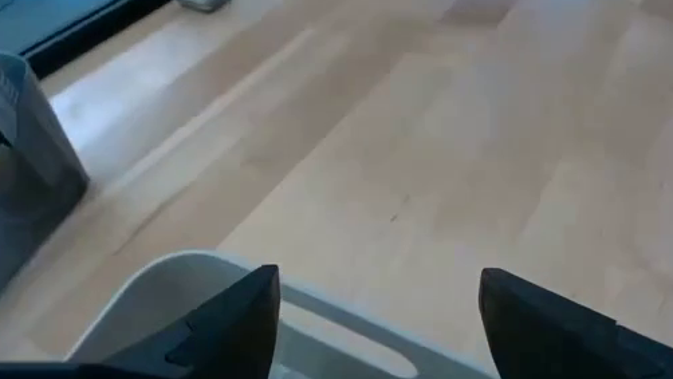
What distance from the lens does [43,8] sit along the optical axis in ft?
7.713

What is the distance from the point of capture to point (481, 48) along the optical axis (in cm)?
36.2

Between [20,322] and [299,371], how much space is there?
15.5cm

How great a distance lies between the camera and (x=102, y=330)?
0.455 ft

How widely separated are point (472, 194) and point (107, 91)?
291 mm

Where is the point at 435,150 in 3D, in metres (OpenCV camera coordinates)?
(0.065, -0.025, 0.292)

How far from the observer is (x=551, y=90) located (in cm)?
32.5

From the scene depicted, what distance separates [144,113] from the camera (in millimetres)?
330

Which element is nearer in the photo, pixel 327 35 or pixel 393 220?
pixel 393 220

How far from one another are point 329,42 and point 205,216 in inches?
7.73

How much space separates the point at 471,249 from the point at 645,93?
196 millimetres

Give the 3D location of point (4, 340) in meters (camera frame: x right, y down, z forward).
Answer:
(-0.175, 0.080, 0.219)

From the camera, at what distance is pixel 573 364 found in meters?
0.069

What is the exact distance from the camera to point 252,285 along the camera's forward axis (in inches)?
3.57

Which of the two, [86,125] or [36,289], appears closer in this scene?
[36,289]

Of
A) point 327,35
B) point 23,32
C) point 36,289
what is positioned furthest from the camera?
point 23,32

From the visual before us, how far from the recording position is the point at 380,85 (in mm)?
338

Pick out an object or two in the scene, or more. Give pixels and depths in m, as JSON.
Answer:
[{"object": "pale tray", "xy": [298, 335], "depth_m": 0.171}]
